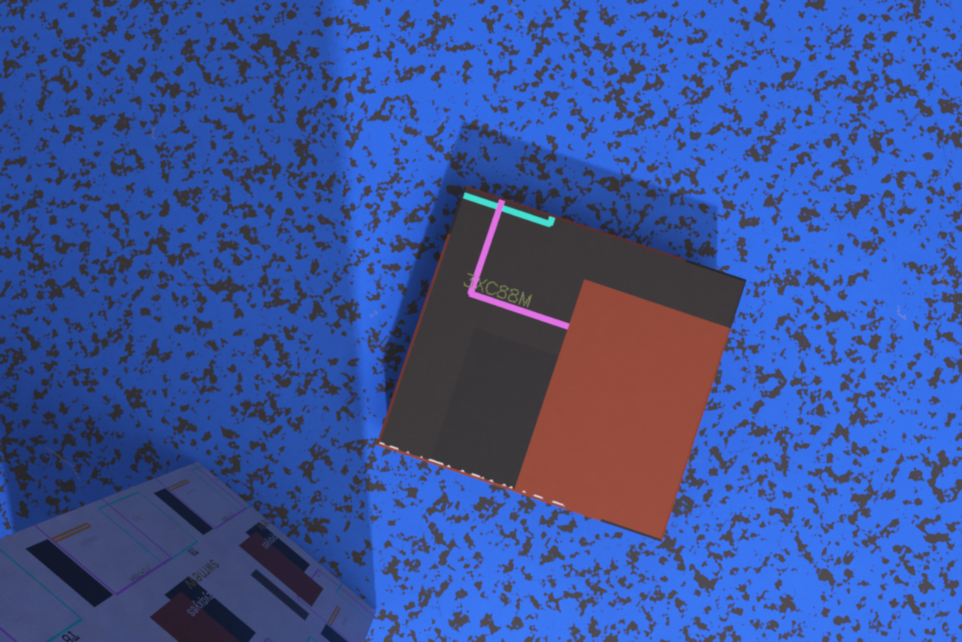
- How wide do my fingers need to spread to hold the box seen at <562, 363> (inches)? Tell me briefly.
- Something like 3.1 in.
